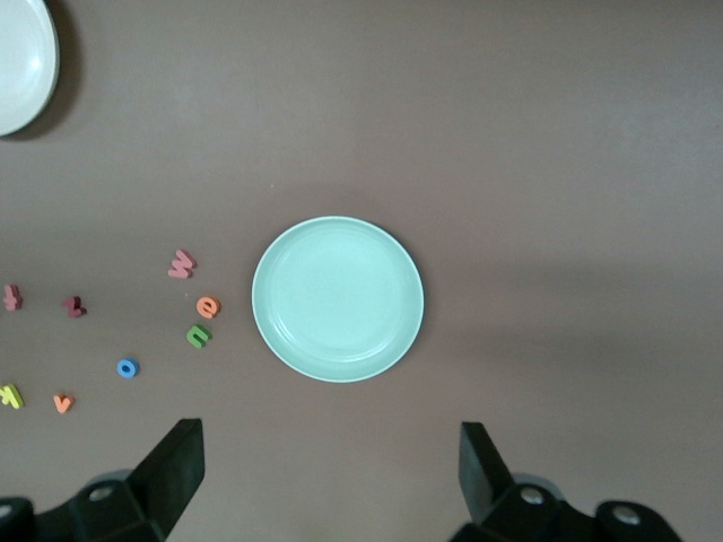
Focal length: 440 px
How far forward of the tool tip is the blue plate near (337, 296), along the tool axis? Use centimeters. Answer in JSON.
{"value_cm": 36.0}
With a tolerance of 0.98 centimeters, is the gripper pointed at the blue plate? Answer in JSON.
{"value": false}
